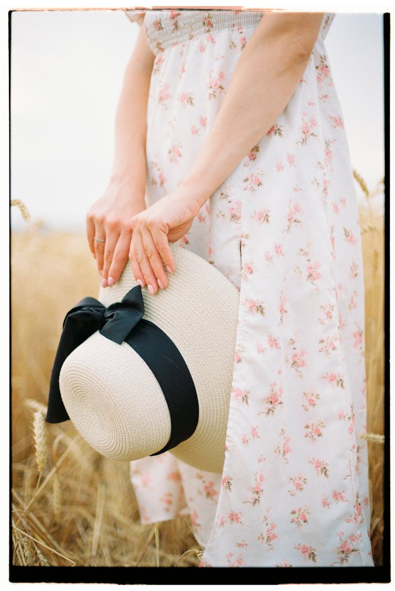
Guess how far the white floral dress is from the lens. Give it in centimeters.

100.6 cm

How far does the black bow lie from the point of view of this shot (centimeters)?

104.5 cm

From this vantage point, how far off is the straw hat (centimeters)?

94.2 cm

